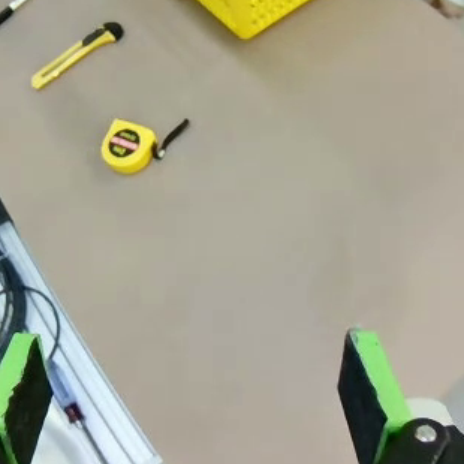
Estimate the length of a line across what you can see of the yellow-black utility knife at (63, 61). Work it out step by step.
Actual span ≈ 14.3 cm
Endpoints: (31, 82), (120, 26)
Span in pixels = √((120 - 31)² + (82 - 26)²) = 105 px
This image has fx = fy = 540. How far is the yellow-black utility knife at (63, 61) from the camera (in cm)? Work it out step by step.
Distance from the camera = focal length · actual span / span in pixels = 540 · 14.3 / 105 = 73.5 cm
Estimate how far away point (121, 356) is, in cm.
54.3
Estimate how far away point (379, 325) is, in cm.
50.6
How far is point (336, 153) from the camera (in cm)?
59.2
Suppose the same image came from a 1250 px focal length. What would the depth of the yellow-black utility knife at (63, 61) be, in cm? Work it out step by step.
Distance from the camera = focal length · actual span / span in pixels = 1250 · 14.3 / 105 = 170.2 cm
